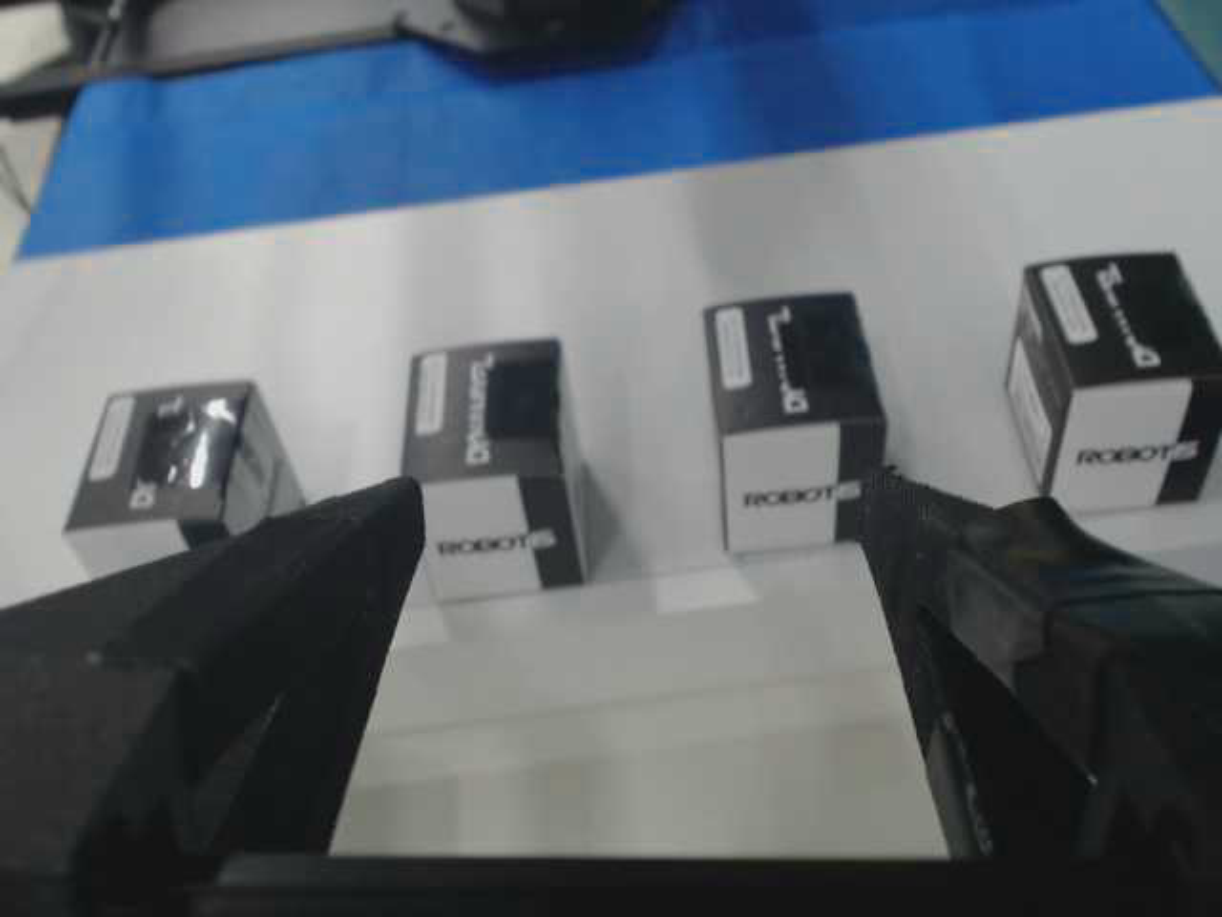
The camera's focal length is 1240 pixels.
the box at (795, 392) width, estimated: 4.6 centimeters
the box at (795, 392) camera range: 35.7 centimeters
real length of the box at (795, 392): 7.6 centimeters
